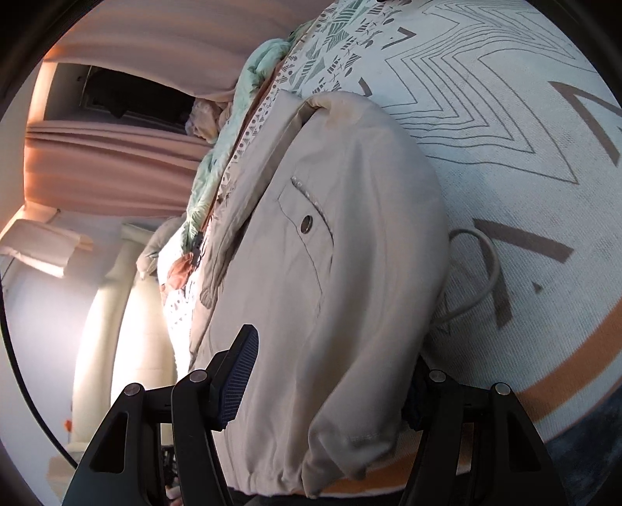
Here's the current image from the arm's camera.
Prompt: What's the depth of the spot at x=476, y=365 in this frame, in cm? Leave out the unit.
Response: 7.0

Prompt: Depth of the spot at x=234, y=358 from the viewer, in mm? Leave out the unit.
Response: 88

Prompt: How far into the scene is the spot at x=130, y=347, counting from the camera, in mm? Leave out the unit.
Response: 1036

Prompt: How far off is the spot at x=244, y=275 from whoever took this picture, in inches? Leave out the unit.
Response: 11.1

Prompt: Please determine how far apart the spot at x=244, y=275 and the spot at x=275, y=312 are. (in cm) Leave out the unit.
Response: 10.7

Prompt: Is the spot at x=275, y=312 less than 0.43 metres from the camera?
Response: yes

